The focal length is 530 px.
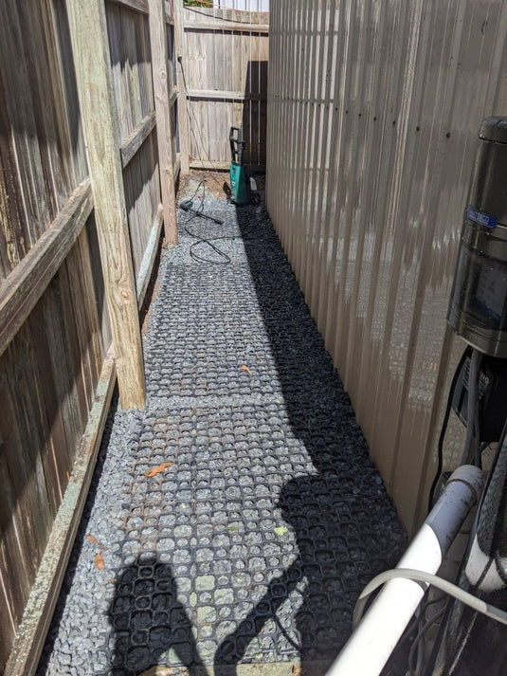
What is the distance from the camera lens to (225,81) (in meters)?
9.55

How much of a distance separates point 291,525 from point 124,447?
1080 millimetres

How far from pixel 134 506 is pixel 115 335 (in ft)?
3.32

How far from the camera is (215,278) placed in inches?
221

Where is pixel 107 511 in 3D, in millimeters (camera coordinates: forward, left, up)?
(2572, 708, -841)

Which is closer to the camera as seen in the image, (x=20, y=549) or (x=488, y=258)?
(x=488, y=258)

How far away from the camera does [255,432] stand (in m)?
3.15

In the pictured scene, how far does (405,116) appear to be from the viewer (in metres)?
2.36

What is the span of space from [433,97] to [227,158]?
27.9ft

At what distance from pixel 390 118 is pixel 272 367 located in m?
1.90

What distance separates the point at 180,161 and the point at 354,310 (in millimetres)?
6915

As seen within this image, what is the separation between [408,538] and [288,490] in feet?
2.03

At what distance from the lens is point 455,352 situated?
1.85m

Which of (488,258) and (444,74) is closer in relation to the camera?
(488,258)

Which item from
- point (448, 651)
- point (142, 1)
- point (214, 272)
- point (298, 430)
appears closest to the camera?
point (448, 651)

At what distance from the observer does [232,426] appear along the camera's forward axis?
10.5ft

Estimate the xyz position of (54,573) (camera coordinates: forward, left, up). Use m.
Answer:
(1.96, 0.74, -0.87)

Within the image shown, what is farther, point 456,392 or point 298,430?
point 298,430

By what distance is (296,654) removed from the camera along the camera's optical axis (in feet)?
6.34

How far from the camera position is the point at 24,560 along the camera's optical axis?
180cm

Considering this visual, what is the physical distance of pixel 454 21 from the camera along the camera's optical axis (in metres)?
1.86

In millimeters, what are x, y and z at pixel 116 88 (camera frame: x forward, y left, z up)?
(3711, 961, 1744)

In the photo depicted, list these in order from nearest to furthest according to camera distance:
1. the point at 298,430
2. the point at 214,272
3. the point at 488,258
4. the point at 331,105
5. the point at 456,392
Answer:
1. the point at 488,258
2. the point at 456,392
3. the point at 298,430
4. the point at 331,105
5. the point at 214,272
